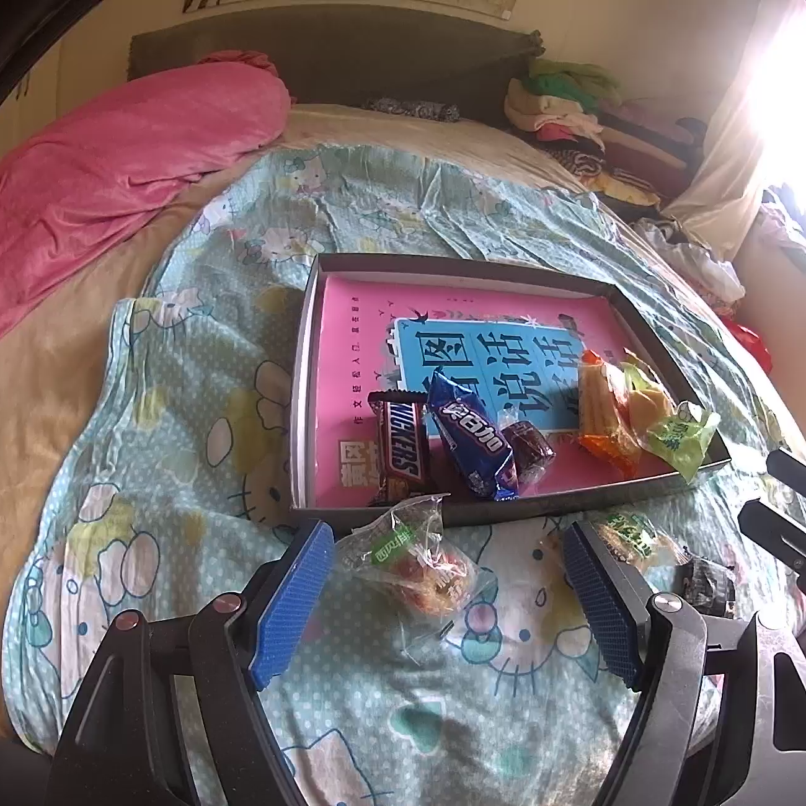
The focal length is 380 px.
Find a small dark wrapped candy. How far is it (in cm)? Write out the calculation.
Position in the image: (529, 448)
Opposite edges: (522, 421), (539, 480)
Size in the image = √((539 − 522)² + (480 − 421)²) = 61 px
Physical size ≈ 3.5 cm
Distance = focal length × physical size / size in the image = 380 × 3.5 / 61 = 21.8 cm
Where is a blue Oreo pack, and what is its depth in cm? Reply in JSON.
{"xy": [472, 437], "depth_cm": 17.3}
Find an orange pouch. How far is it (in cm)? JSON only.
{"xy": [606, 415], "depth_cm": 23.8}
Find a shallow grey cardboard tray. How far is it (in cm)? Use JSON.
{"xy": [303, 384], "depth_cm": 21.5}
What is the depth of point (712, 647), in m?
0.06
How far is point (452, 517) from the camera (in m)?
0.18
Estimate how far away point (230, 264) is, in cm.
30.2
